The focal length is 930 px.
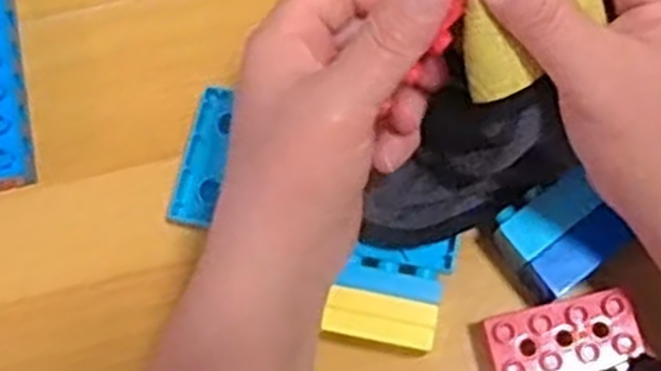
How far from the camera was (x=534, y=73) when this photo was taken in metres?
0.316

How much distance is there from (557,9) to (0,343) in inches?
10.89

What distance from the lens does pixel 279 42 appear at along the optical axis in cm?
33.1

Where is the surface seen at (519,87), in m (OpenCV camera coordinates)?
(0.066, -0.034, 0.319)

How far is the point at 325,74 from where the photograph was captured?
0.311 m

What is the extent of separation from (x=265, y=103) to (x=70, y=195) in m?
0.150

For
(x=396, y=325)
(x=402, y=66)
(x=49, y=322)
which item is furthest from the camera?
(x=49, y=322)

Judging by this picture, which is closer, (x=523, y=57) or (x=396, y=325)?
(x=523, y=57)

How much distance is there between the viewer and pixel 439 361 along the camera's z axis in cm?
40.6

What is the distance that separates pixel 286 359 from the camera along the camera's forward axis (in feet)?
1.090

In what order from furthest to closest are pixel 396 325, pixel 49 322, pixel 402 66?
1. pixel 49 322
2. pixel 396 325
3. pixel 402 66

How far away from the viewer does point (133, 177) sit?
1.423 feet

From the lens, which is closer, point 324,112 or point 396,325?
point 324,112

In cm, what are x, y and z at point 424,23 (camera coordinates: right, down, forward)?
(3.0, -5.2, 29.4)

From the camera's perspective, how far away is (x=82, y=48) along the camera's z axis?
450mm

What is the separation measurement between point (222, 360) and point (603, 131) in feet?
0.496

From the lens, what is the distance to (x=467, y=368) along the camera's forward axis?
1.331 ft

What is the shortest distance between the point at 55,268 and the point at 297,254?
15.3cm

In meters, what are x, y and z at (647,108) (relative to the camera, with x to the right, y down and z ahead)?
(0.106, -0.026, 0.305)

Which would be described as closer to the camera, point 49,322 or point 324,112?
point 324,112

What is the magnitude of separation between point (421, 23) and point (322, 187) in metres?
0.063

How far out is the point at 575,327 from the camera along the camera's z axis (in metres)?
0.387

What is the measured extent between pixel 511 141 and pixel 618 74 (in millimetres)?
49
